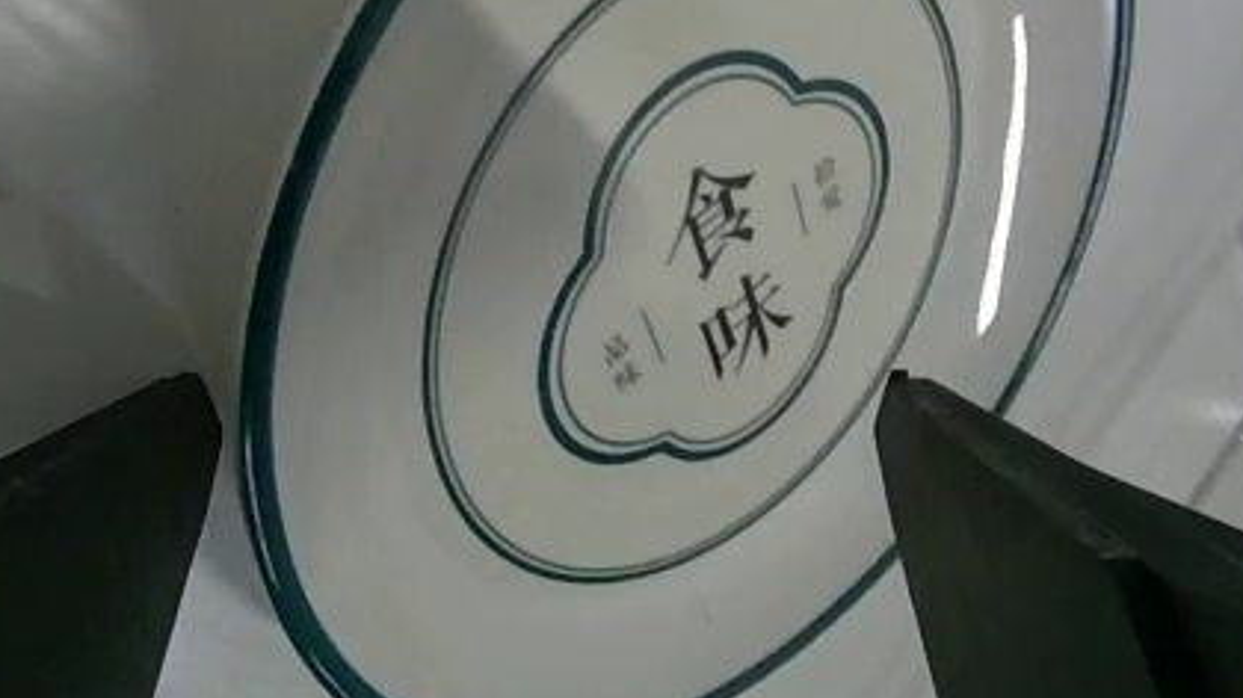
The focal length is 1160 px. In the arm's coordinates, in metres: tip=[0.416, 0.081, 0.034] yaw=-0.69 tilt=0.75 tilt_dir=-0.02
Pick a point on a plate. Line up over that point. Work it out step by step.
Plate: at (717, 107)
Spot straight below the gripper: (439, 327)
Error right in the picture ≈ 0.051 m
Error up in the picture ≈ 0.024 m
Picture right, in the arm's axes = (cos(yaw), sin(yaw)) = (cos(-0.69), sin(-0.69)) = (0.771, -0.637)
Picture up, in the arm's axes = (-sin(yaw), cos(yaw)) = (0.637, 0.771)
Move = error right × picture right + error up × picture up = 0.051 × (0.771, -0.637) + 0.024 × (0.637, 0.771) = (0.055, -0.014) m
Target = tip + move = (0.416, 0.081) + (0.055, -0.014) = (0.471, 0.067) m
Distance to move = √(0.055² + (-0.014)²) = 0.057 m
Lined up before the move (within 0.02 m)? 0.057 ≥ 0.02, so no
